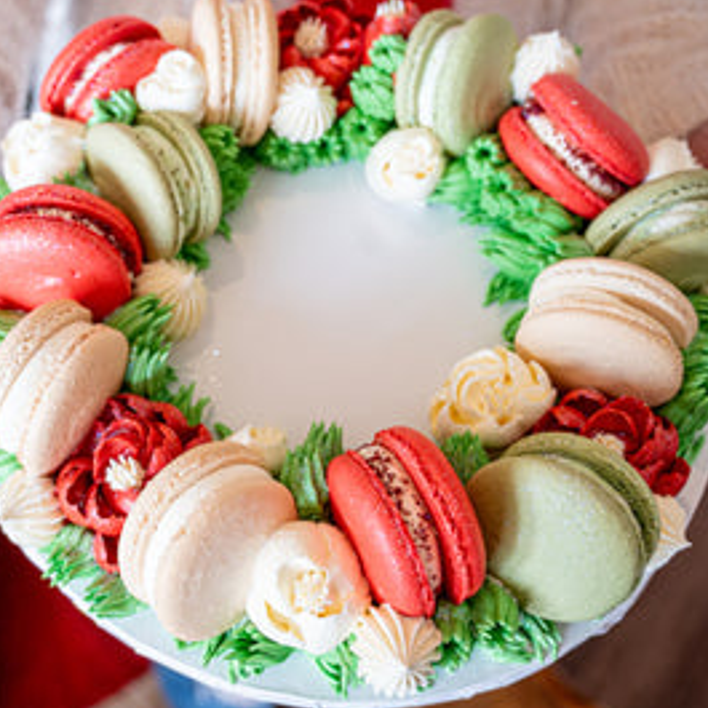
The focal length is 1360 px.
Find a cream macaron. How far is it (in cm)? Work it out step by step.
Pixel: (201, 538)
Opposite edges: (161, 623), (244, 447)
Size in pixels = √((244 − 161)² + (623 − 447)²) = 195 px
Actual size ≈ 4.6 cm
Distance from the camera = focal length × actual size / size in pixels = 1360 × 4.6 / 195 = 32.1 cm
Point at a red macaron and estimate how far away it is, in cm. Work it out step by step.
Pixel: (407, 522)
Opposite edges: (370, 444), (455, 602)
Size in pixels = √((455 − 370)² + (602 − 444)²) = 179 px
Actual size ≈ 4.3 cm
Distance from the camera = focal length × actual size / size in pixels = 1360 × 4.3 / 179 = 32.7 cm
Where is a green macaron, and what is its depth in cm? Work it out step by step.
Pixel: (557, 535)
Opposite edges: (484, 466), (623, 599)
Size in pixels = √((623 − 484)² + (599 − 466)²) = 192 px
Actual size ≈ 4.6 cm
Distance from the camera = focal length × actual size / size in pixels = 1360 × 4.6 / 192 = 32.6 cm
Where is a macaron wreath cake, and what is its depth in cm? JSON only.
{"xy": [324, 503], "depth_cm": 33.9}
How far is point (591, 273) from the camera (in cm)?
35.9
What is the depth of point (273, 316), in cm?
37.7
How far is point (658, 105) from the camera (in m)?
0.41
